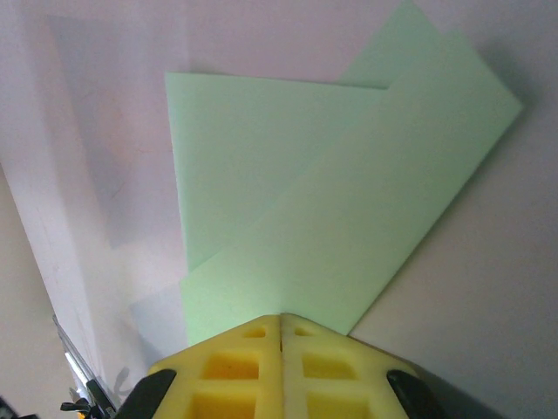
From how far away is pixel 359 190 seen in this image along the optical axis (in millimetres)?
64

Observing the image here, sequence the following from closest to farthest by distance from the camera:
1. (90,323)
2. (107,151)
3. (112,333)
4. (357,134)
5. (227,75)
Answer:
(357,134)
(227,75)
(107,151)
(112,333)
(90,323)

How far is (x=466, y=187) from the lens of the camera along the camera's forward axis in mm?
51

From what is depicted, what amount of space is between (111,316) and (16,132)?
0.214 m

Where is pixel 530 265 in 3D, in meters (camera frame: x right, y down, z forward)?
(0.036, 0.008, 0.048)

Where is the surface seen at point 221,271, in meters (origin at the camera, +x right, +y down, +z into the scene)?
(-0.018, 0.020, 0.112)

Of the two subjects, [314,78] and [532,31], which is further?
[314,78]

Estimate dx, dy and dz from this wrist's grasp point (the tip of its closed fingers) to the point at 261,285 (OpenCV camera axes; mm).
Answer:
(-6, -12, 4)

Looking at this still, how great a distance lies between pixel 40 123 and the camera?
241 mm

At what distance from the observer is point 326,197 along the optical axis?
0.071 m

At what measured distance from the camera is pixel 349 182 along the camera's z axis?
6.6cm

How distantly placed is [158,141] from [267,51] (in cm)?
6.2

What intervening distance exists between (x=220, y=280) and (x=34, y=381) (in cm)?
69.1

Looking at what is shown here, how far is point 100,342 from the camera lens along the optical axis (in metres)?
0.329

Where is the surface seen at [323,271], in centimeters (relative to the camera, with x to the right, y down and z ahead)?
(1.0, 1.4, 7.7)

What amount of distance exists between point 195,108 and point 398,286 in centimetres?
7.0

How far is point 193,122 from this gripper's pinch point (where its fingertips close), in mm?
64

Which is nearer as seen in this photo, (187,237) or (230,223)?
(230,223)

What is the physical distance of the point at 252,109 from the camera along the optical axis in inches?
3.13

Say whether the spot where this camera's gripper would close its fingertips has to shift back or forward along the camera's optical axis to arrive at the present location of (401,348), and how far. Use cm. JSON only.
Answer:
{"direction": "back", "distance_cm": 2.6}

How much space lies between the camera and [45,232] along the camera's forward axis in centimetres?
38.2

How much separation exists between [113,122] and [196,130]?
6.4cm

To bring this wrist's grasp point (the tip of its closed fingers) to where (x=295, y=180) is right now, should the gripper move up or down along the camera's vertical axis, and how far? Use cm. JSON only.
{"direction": "up", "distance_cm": 4.0}

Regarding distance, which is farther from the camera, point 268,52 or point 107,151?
point 107,151

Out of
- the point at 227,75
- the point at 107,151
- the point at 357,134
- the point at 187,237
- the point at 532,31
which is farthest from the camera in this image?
the point at 107,151

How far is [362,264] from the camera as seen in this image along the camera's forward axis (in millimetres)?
69

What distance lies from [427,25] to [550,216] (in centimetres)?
3.1
